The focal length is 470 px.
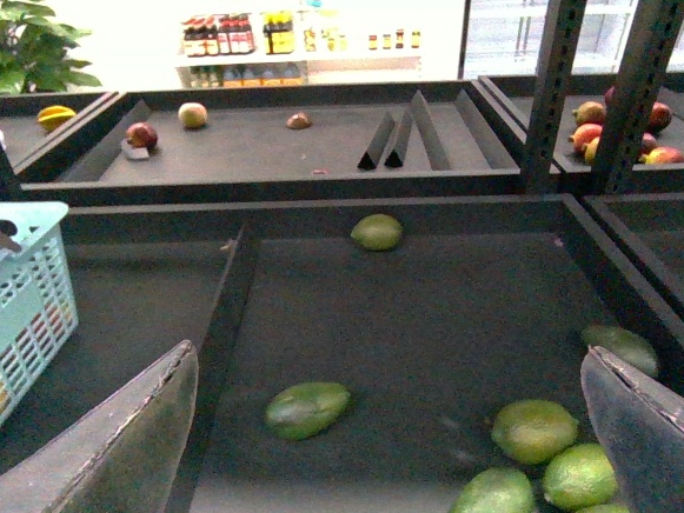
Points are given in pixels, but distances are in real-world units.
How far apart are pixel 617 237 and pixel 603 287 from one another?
96 mm

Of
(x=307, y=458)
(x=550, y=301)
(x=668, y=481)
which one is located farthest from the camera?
(x=550, y=301)

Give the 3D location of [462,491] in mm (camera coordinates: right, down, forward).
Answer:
(113, 222, 438)

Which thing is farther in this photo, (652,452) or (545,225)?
(545,225)

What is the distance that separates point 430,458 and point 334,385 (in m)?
0.135

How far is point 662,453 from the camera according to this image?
0.250 feet

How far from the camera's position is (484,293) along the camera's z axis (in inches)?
29.87

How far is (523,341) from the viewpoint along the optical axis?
0.662 m

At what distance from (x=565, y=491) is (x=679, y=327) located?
0.293 metres

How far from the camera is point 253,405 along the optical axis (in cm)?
58.4

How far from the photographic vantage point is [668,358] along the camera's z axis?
1.870 ft

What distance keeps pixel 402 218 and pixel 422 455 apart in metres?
0.476

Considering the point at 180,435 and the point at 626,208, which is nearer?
the point at 180,435

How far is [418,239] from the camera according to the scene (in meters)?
0.900

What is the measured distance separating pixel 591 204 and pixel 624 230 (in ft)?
0.308

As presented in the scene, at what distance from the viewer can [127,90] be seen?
1.489 meters

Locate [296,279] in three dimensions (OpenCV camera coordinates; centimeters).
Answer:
(-7.9, 3.9, 80.8)

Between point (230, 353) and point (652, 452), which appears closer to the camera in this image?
point (652, 452)

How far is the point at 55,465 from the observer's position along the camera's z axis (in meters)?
0.066

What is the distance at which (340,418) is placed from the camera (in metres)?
0.563

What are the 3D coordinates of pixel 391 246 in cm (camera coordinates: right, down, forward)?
(9.1, -1.8, 86.0)

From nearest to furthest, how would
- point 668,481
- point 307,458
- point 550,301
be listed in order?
point 668,481 < point 307,458 < point 550,301

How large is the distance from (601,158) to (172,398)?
3.175ft
